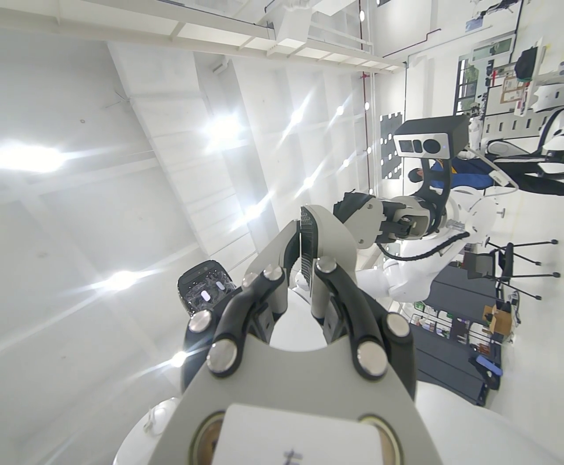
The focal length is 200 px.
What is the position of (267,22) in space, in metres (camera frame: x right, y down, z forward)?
(-0.615, -3.808, 3.831)

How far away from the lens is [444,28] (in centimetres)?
484.5

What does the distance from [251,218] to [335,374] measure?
4719 millimetres

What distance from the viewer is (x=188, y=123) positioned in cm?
342.8

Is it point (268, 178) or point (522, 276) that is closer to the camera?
point (522, 276)

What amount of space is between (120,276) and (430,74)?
27.332 feet

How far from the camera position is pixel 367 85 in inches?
246.72

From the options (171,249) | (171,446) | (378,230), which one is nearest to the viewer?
(171,446)

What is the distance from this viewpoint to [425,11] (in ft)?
15.906

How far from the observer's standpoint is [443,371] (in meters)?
3.987

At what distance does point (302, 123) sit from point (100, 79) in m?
3.738

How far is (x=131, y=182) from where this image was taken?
3123 millimetres

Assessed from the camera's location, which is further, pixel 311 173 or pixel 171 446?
pixel 311 173

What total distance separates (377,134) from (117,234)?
7.245 m

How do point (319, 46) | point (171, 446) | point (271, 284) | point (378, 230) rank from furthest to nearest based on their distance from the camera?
point (319, 46)
point (378, 230)
point (271, 284)
point (171, 446)

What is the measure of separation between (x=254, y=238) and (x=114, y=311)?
2.643 meters

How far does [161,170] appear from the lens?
334.7 centimetres

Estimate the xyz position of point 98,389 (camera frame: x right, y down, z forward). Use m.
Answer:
(-3.085, 2.652, 3.004)

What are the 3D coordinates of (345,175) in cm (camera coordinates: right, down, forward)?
(151.4, -138.1, 639.6)

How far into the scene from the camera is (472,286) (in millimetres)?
3899

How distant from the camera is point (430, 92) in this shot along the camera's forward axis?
548.5cm

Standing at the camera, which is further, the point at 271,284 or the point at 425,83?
the point at 425,83

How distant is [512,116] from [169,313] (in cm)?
589.8
